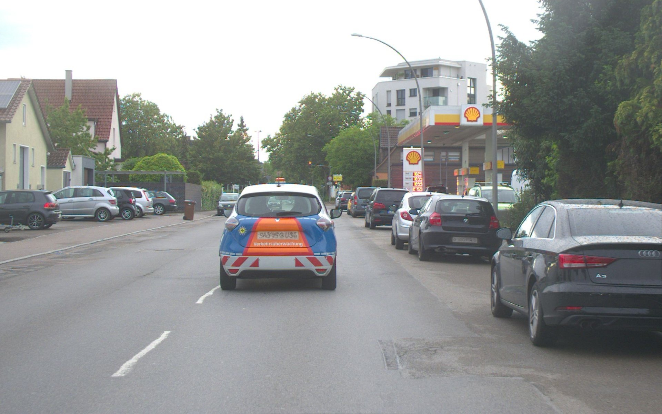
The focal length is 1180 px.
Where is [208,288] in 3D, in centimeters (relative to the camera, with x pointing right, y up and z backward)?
(-177, -125, -1742)

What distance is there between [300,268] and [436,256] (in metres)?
8.99

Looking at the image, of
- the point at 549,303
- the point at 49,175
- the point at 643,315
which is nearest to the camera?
the point at 643,315

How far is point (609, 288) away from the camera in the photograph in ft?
34.3

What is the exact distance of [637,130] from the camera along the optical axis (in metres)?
21.9

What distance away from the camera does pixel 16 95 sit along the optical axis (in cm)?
5371

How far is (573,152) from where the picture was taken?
83.9 feet

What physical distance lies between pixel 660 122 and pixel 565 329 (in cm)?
1129

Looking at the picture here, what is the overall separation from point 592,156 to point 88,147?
5678 cm

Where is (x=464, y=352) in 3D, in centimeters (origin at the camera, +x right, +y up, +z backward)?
(126, -138, -1093)

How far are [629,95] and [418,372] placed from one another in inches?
586

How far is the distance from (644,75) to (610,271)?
505 inches

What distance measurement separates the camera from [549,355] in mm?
10738

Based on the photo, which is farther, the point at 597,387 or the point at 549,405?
the point at 597,387

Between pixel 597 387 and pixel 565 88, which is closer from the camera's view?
pixel 597 387

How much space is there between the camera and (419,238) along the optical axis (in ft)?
90.5

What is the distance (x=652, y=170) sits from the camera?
71.9 feet

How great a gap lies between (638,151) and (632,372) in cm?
1342

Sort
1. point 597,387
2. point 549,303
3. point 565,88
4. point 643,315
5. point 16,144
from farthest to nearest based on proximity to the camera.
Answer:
point 16,144 > point 565,88 > point 549,303 > point 643,315 > point 597,387

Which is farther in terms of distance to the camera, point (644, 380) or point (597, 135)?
point (597, 135)

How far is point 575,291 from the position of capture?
1046 centimetres

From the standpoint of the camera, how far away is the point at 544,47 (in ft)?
88.7

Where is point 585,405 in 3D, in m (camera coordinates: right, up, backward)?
(1.81, -1.42, -8.31)
